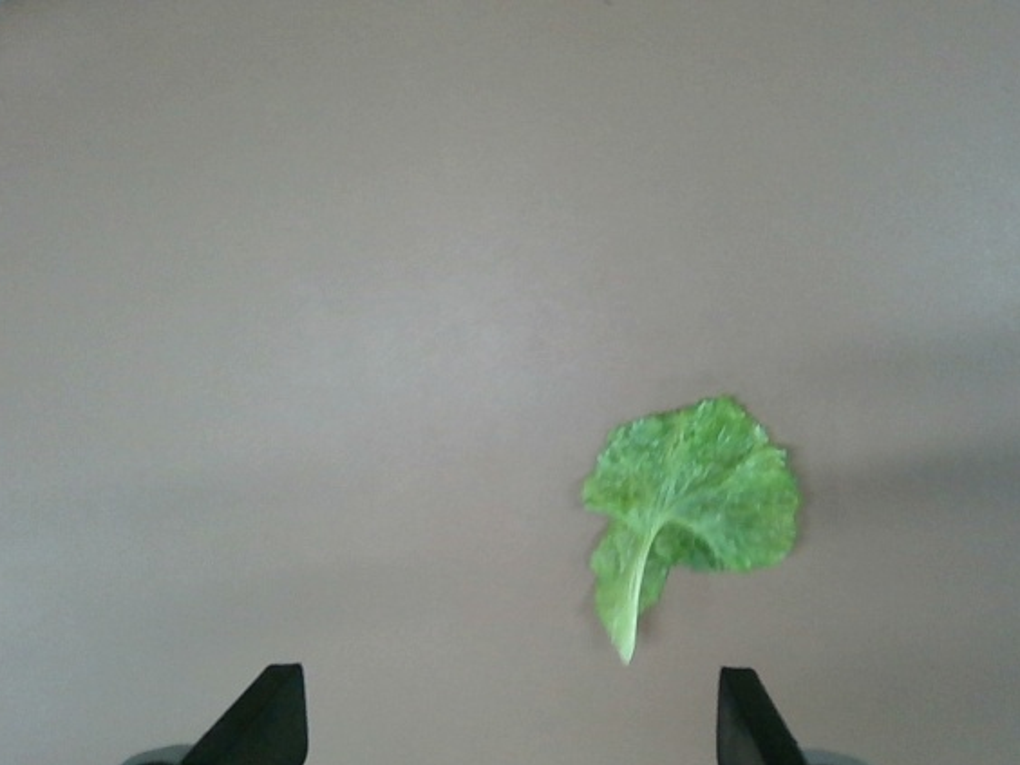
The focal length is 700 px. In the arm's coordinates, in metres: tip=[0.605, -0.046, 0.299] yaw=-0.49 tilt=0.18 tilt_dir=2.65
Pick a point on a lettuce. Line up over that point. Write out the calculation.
Lettuce: pixel (691, 483)
Spot straight below the gripper: (622, 497)
Offset right in the picture: about 0.044 m
Offset up in the picture: about 0.010 m
Picture right, in the arm's axes = (cos(yaw), sin(yaw)) = (cos(-0.49), sin(-0.49)) = (0.882, -0.471)
Picture up, in the arm's axes = (-sin(yaw), cos(yaw)) = (0.471, 0.882)
Move = offset right * picture right + offset up * picture up = 0.044 * (0.882, -0.471) + 0.010 * (0.471, 0.882) = (0.044, -0.012) m
Goal = tip + move = (0.605, -0.046) + (0.044, -0.012) = (0.649, -0.058) m
Distance to move = sqrt(0.044^2 + (-0.012)^2) = 0.046 m
Lined up before the move (within 0.02 m)? 0.046 >= 0.02, so no
